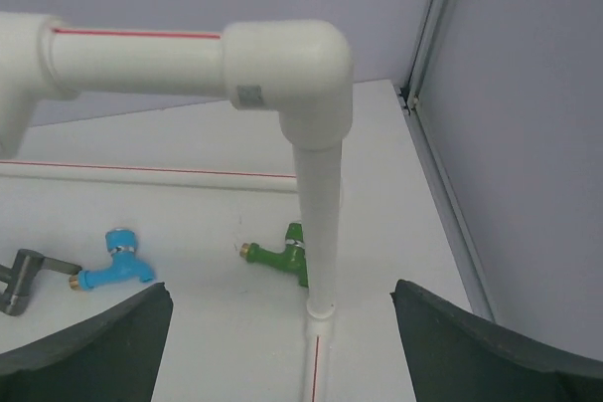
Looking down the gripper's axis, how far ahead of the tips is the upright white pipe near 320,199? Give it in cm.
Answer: Around 8.1 centimetres forward.
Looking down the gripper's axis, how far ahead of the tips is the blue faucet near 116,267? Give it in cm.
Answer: Around 22.3 centimetres forward.
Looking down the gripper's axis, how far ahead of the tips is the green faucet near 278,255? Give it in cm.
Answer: Around 23.4 centimetres forward.
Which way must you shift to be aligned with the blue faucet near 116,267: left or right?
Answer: It's left for the blue faucet near 116,267.
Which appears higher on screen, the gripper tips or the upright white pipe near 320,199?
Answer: In the picture, the upright white pipe near 320,199 appears higher than the gripper tips.
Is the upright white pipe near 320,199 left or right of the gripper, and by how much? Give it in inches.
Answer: About 0.8 inches right.
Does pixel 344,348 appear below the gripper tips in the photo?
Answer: Yes.
